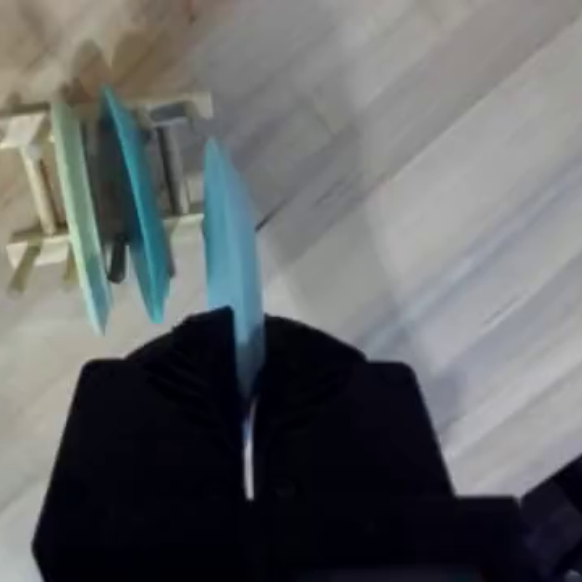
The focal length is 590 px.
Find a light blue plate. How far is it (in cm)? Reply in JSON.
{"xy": [139, 201], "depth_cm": 23.4}
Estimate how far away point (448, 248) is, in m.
0.391
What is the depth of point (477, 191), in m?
0.377
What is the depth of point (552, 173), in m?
0.380
